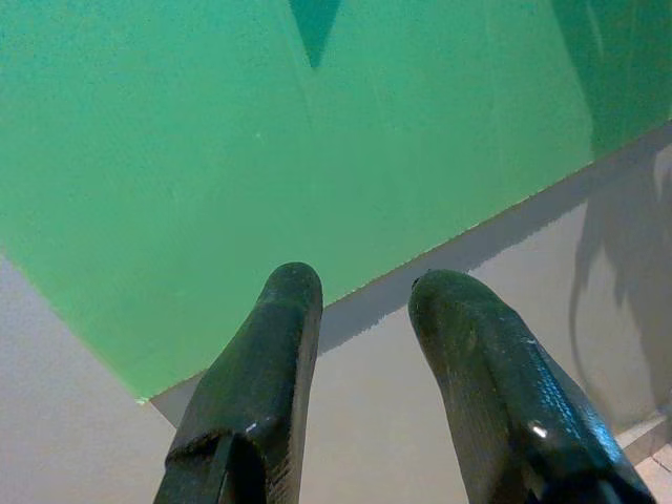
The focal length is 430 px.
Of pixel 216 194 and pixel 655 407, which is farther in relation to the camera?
pixel 655 407

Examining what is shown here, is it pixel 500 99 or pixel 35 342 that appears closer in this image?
pixel 35 342

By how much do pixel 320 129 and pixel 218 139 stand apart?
5.6 centimetres

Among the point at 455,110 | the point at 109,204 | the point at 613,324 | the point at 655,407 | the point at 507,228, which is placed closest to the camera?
the point at 109,204

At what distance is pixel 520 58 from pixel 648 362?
21.47 inches

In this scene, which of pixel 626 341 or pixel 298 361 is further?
pixel 626 341

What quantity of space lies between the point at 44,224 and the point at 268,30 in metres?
0.142

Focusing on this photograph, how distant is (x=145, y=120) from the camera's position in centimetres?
20.2

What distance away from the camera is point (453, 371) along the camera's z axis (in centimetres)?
7.8

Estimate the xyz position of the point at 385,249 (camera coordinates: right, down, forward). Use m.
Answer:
(0.033, -0.003, 0.295)

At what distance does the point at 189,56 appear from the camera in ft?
0.652

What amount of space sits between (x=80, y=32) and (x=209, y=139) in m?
0.067

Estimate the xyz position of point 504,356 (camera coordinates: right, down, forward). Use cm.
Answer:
(2.5, 1.5, 6.4)

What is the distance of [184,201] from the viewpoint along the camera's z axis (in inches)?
8.84

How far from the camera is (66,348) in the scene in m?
0.242

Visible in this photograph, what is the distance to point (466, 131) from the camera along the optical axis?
281 mm

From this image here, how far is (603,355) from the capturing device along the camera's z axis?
53.7cm

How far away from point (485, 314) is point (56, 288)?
22.3 centimetres

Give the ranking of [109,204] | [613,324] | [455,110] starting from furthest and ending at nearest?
[613,324] → [455,110] → [109,204]

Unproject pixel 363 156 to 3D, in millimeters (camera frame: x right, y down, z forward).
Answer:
(15, -59, 257)

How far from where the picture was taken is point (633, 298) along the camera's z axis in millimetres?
507

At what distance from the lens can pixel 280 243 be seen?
0.258 metres

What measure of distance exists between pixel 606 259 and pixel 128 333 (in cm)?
44.9
